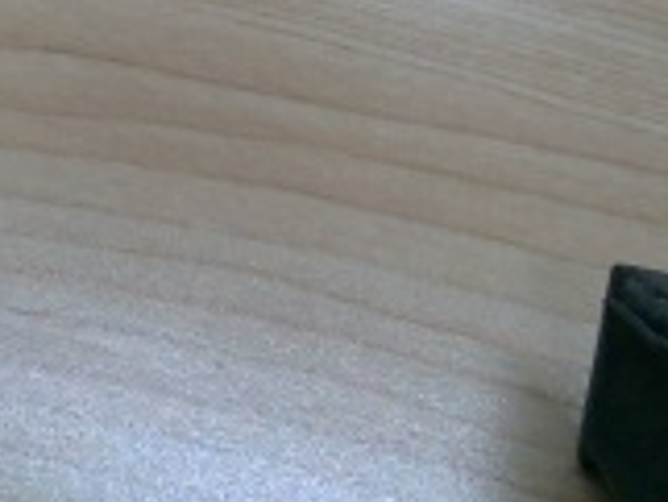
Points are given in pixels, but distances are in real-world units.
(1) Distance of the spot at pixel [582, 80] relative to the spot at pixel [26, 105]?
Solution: 0.079 metres.
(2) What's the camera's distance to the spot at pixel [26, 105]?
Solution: 0.120 metres.
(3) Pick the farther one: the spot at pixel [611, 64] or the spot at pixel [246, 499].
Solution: The spot at pixel [611, 64].
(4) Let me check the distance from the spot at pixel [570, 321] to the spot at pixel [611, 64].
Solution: 0.043 metres.
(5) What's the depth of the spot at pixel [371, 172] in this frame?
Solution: 0.125 metres.
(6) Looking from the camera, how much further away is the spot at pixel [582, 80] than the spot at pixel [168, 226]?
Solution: 0.024 metres.
